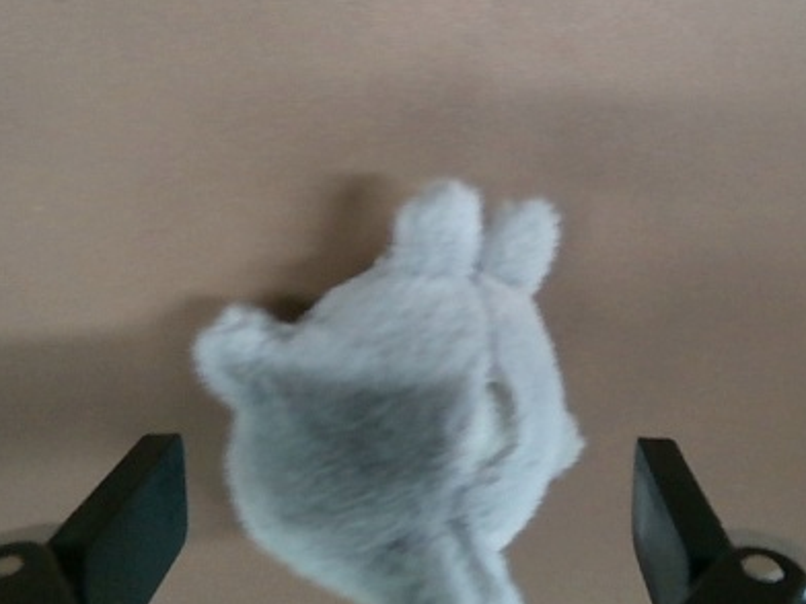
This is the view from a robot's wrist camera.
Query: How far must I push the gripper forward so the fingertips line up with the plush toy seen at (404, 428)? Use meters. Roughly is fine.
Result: 0.02 m
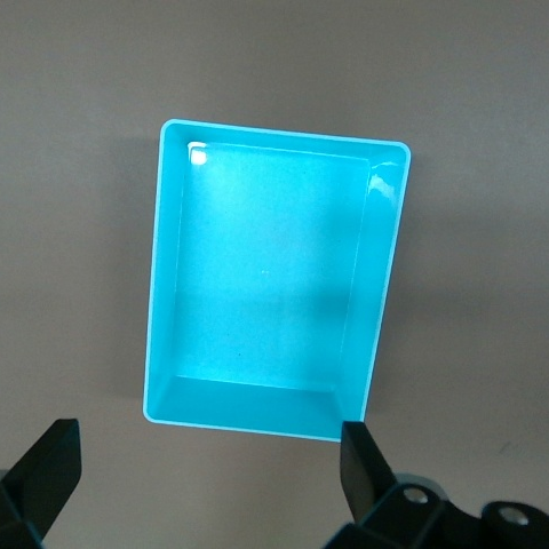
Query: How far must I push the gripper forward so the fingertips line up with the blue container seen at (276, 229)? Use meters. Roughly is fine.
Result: 0.39 m
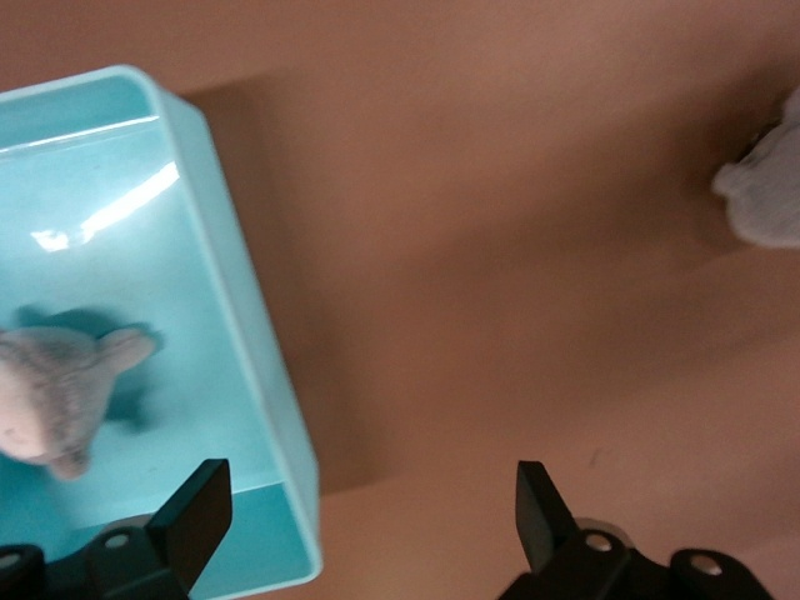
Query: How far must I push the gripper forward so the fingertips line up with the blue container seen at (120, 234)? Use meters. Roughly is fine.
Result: 0.18 m
